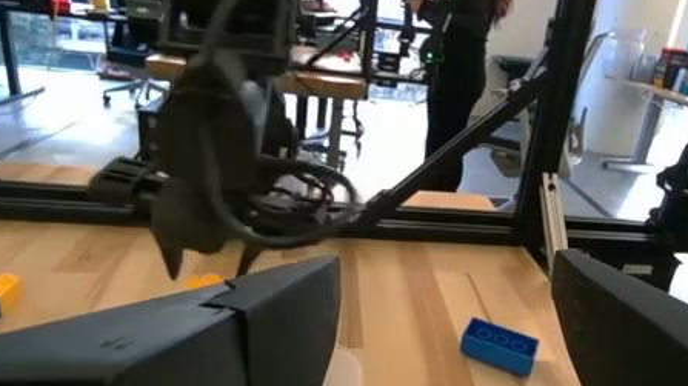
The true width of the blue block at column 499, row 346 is 33 millimetres.
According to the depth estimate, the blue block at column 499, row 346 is 443 millimetres from the camera.
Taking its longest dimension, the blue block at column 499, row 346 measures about 64 millimetres.
